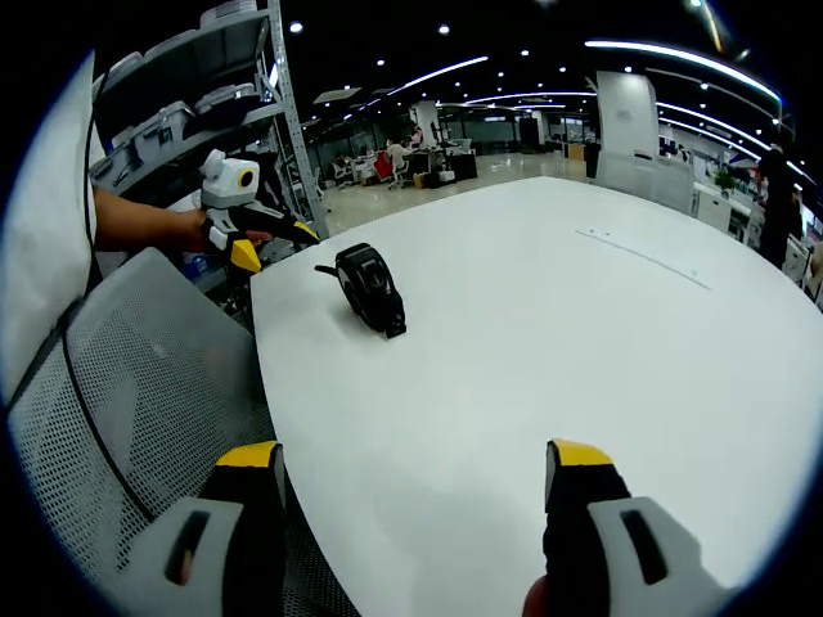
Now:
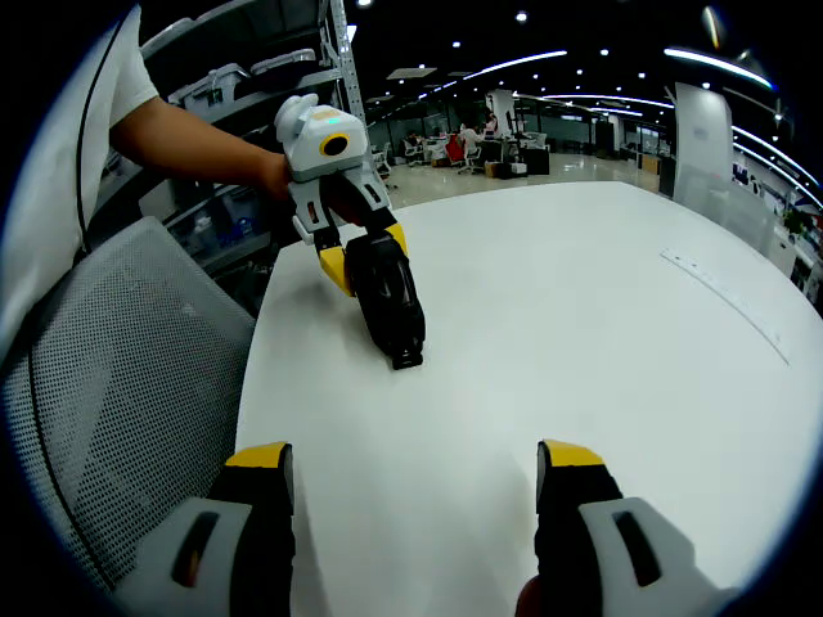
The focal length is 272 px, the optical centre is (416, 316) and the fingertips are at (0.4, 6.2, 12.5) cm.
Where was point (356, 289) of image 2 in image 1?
[350, 287]
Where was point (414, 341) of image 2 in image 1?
[398, 316]
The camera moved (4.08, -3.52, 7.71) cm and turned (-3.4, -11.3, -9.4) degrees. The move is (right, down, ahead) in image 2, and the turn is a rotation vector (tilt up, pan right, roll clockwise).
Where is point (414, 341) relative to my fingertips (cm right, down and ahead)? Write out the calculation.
Match in image 1: (398, 316)
Lens distortion: small
Without the rotation = (398, 316) rotated by (3.4, 11.3, 9.4) degrees = (453, 301)
Shift in y = 301 − 341 = -40 px
Pixels from centre = 301 − 316 = -15 px
Depth = (focal length × move down − pixels from centre × move ahead) / shift = (272 × (-3.52) − (-15) × 7.71) / (-40) = (-957.44 − (-115.65)) / (-40) = -841.79 / (-40) = 21.0 cm
Right of the camera = (x − centre x) × depth / focal length = (414 − 416) × 21.0 / 272 = -0.2 cm
Down from the camera = (y − centre y) × depth / focal length = (341 − 316) × 21.0 / 272 = 1.9 cm
From the fingertips = (right, down, depth) − fingertips = (-0.2, 1.9, 21.0) − (0.4, 6.2, 12.5) = (-0.6, -4.3, 8.5) cm
Between the fingers? no
